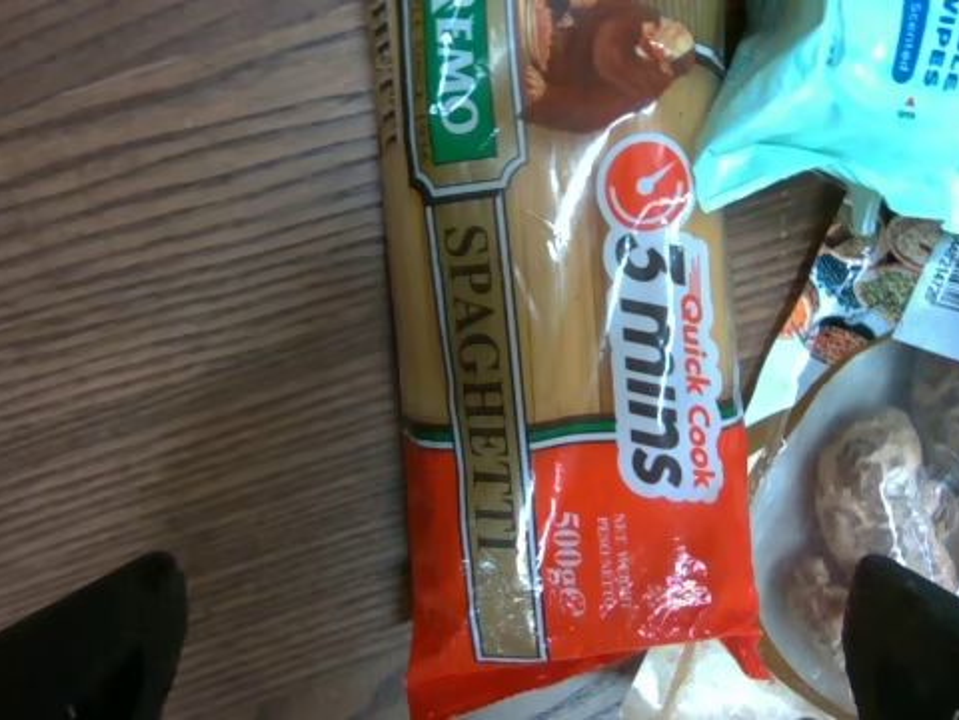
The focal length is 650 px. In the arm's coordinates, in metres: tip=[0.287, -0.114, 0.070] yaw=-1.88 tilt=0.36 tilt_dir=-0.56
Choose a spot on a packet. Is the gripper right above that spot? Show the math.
Packet: pixel (572, 413)
Going straight down, the gripper lands at: (481, 497)
Error right in the picture ≈ 0.018 m
Error up in the picture ≈ 0.019 m
Picture right, in the arm's axes = (cos(yaw), sin(yaw)) = (cos(-1.88), sin(-1.88)) = (-0.304, -0.953)
Picture up, in the arm's axes = (-sin(yaw), cos(yaw)) = (0.953, -0.304)
Move = error right × picture right + error up × picture up = 0.018 × (-0.304, -0.953) + 0.019 × (0.953, -0.304) = (0.013, -0.023) m
Goal = tip + move = (0.287, -0.114) + (0.013, -0.023) = (0.300, -0.137) m
Length of the move = √(0.013² + (-0.023)²) = 0.026 m
Lined up (within 0.02 m)? 0.026 ≥ 0.02, so no
